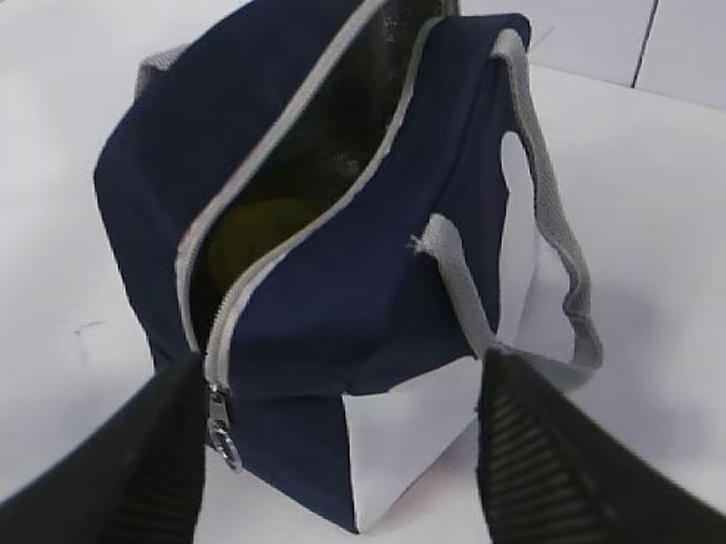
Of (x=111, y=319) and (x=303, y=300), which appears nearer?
(x=303, y=300)

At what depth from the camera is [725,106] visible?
0.597 meters

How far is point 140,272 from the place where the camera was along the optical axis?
11.72 inches

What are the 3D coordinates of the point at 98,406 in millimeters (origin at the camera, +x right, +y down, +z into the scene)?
(-160, 81, 439)

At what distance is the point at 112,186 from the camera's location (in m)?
0.291

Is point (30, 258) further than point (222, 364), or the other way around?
point (30, 258)

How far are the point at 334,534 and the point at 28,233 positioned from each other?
328mm

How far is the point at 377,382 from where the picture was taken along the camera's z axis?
27.4cm

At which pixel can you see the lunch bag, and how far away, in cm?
[356,266], 25.0 cm

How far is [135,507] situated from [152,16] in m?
0.774

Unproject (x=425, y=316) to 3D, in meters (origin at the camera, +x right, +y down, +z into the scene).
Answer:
(0.022, 0.016, 0.256)

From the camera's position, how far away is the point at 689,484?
39.1cm

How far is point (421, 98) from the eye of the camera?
1.037ft

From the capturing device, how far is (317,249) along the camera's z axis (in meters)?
0.263

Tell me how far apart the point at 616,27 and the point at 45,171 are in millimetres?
488

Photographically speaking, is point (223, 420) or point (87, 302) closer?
point (223, 420)

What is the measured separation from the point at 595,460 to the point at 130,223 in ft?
0.793

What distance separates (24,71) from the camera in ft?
2.289
